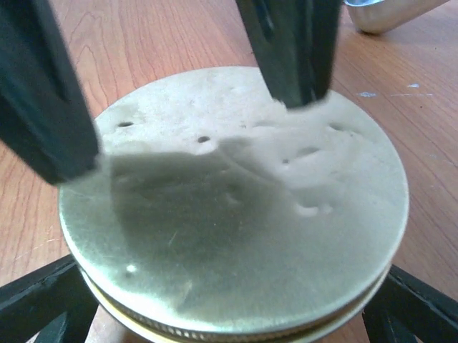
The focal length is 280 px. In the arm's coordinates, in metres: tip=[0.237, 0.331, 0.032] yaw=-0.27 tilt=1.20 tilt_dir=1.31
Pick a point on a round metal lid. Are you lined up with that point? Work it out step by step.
Round metal lid: at (234, 214)
Going straight down, the gripper lands at: (232, 270)
Offset right in the picture ≈ 0.001 m
Offset up in the picture ≈ -0.005 m, after correcting for the viewing angle (in raw pixels, the point is above the landing spot)
Picture right, in the arm's axes = (cos(yaw), sin(yaw)) = (cos(-0.27), sin(-0.27)) = (0.964, -0.267)
Picture up, in the arm's axes = (-sin(yaw), cos(yaw)) = (0.267, 0.964)
Move = offset right × picture right + offset up × picture up = 0.001 × (0.964, -0.267) + (-0.005) × (0.267, 0.964) = (0.000, -0.005) m
Goal = tip + move = (0.237, 0.331) + (0.000, -0.005) = (0.237, 0.326) m
Distance to move = √(0.000² + (-0.005)²) = 0.005 m
Lined up (within 0.02 m)? 0.005 < 0.02, so yes
